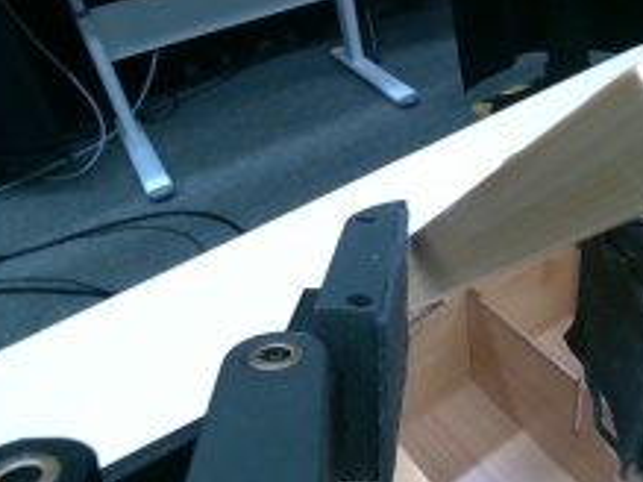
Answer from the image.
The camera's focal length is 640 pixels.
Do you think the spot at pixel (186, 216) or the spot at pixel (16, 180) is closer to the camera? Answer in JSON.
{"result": "spot at pixel (186, 216)"}
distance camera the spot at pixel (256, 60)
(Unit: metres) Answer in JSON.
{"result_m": 2.37}
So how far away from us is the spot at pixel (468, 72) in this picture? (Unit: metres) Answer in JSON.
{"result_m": 1.84}
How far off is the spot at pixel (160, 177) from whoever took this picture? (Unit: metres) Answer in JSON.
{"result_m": 1.74}
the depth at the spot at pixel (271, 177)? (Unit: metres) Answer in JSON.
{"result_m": 1.73}
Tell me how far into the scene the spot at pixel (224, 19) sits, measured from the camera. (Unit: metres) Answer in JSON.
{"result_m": 1.93}
